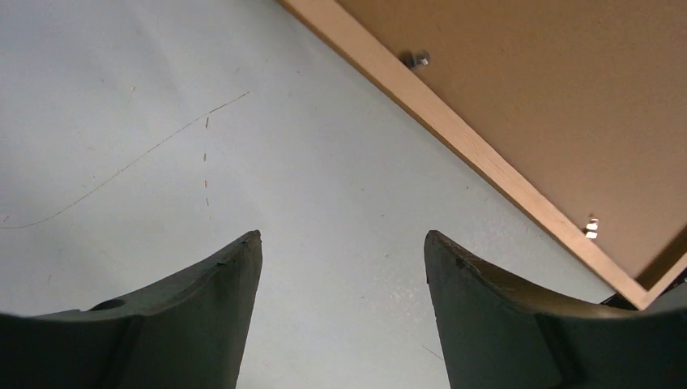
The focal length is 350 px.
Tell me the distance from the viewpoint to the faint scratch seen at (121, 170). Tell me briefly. Depth: 18.7 cm.
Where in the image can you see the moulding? (470, 138)
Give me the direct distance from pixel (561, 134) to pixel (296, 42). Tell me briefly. I'd say 18.9 cm.
